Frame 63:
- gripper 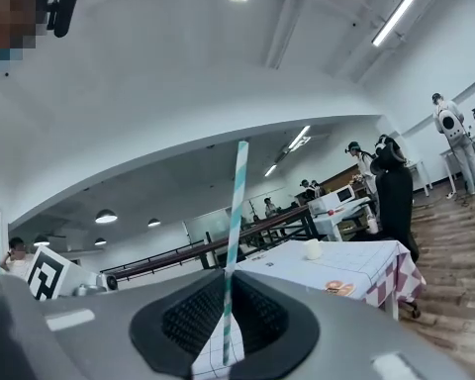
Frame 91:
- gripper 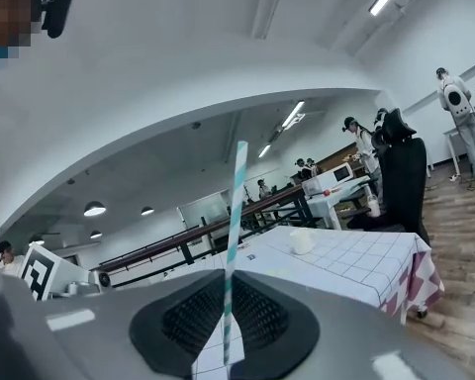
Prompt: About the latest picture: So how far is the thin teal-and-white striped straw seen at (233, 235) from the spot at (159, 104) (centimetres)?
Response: 183

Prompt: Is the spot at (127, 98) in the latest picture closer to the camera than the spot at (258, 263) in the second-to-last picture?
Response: no

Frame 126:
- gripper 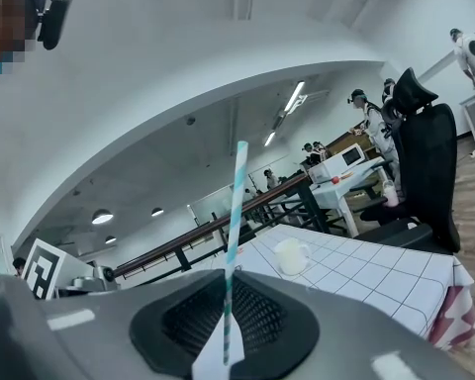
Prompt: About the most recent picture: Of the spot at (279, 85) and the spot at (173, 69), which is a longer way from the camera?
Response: spot at (279, 85)

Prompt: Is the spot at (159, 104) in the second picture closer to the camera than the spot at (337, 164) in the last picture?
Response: yes

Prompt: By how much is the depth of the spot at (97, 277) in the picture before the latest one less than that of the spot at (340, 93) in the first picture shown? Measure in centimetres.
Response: 242

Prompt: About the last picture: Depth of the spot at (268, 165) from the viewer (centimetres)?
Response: 569

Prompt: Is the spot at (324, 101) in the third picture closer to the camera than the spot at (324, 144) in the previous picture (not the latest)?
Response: yes

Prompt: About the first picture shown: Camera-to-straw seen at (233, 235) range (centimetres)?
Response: 10

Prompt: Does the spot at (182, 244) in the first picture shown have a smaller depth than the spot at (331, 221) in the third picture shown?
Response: no

